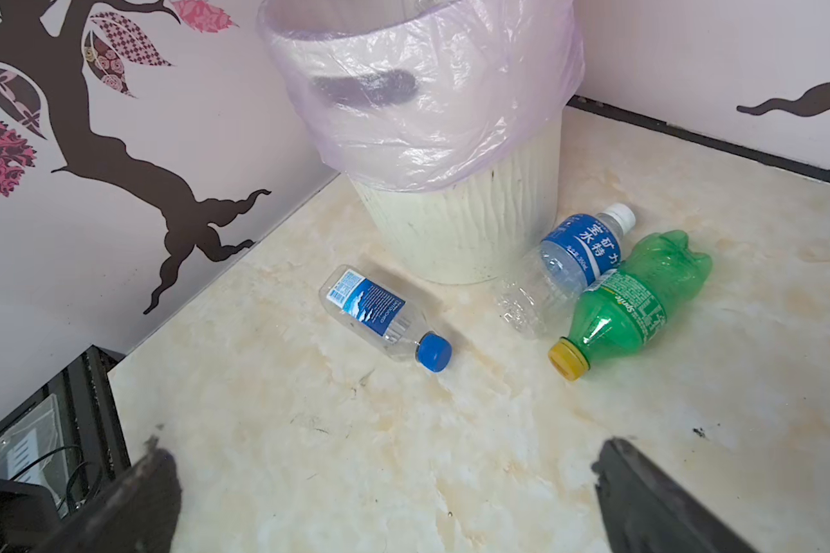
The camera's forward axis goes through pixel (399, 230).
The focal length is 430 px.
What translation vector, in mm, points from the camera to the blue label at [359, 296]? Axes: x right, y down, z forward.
(-28, 77, 461)
